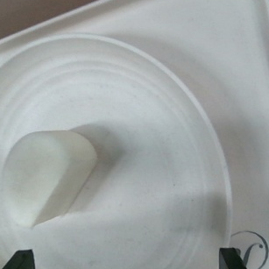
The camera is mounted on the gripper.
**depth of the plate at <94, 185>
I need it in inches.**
It's roughly 9.1 inches from the lens.

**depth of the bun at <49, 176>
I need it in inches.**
It's roughly 7.7 inches from the lens.

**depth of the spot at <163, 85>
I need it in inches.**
It's roughly 8.0 inches from the lens.

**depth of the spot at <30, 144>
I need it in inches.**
It's roughly 7.9 inches from the lens.

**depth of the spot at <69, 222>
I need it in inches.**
It's roughly 9.5 inches from the lens.

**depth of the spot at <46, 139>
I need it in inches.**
It's roughly 7.8 inches from the lens.

